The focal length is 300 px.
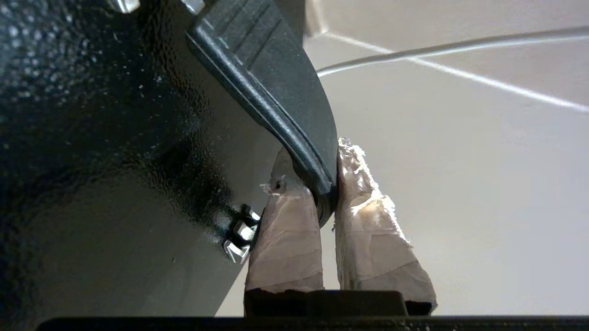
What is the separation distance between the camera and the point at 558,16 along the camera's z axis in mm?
292

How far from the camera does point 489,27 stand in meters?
0.34

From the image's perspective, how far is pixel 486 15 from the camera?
0.32 meters

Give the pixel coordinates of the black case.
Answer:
[115, 151]
